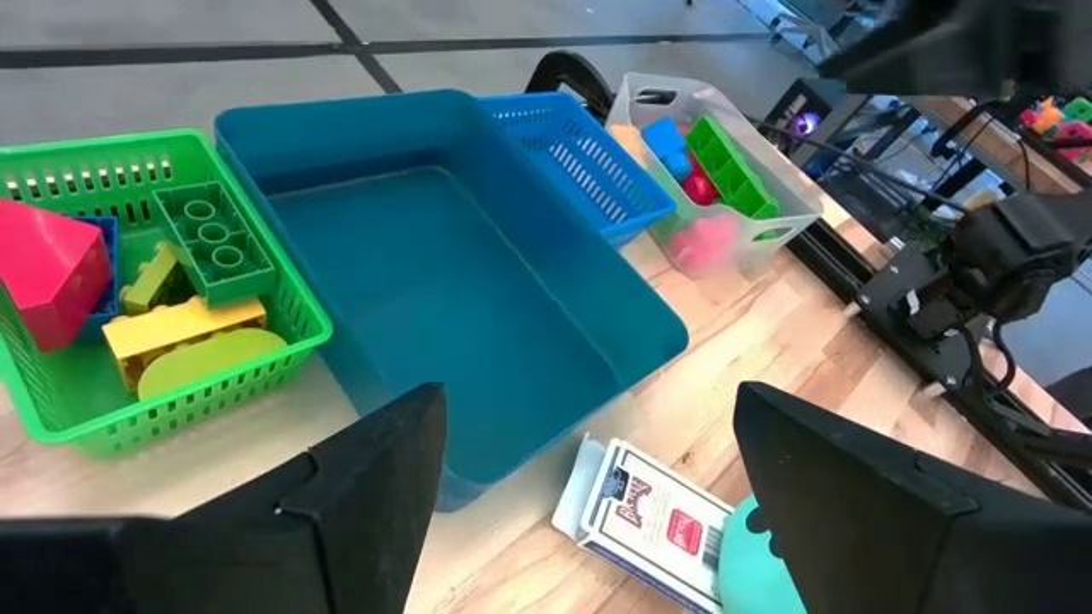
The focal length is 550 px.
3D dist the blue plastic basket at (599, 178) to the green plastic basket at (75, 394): 15 inches
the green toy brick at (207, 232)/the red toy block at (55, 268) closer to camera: the red toy block
